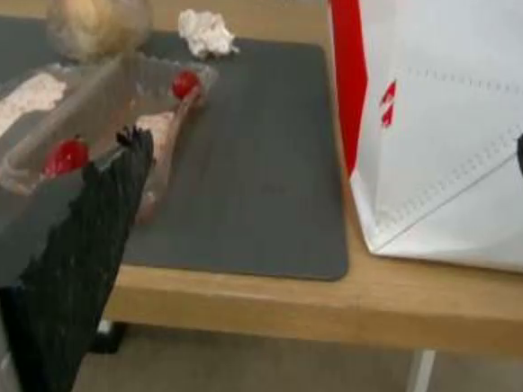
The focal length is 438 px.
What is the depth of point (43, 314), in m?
0.08
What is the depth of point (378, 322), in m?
0.26
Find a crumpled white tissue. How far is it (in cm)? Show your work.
Position in the image: (206, 33)
Endpoints: (179, 36), (229, 29)
Size in pixels = √((229 - 179)² + (36 - 29)²) = 50 px
Physical size ≈ 6.8 cm
Depth = focal length · physical size / size in pixels = 438 · 6.8 / 50 = 59.6 cm
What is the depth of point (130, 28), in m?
0.51
